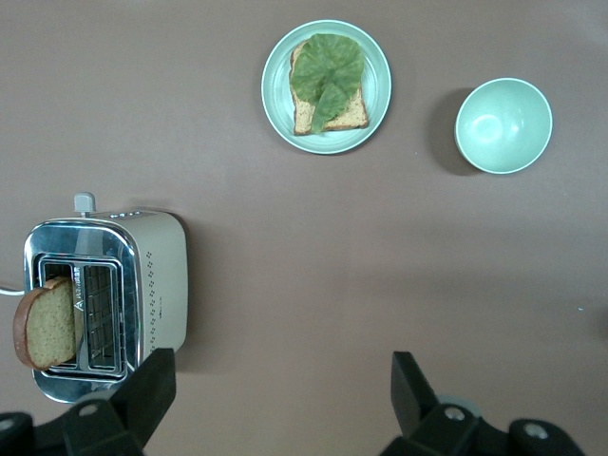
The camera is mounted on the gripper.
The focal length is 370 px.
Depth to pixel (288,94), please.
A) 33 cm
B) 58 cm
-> B
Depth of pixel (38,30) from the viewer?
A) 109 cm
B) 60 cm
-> B
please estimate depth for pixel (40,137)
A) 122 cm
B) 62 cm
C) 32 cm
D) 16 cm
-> B
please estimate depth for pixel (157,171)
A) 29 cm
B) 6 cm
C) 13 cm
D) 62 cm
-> D
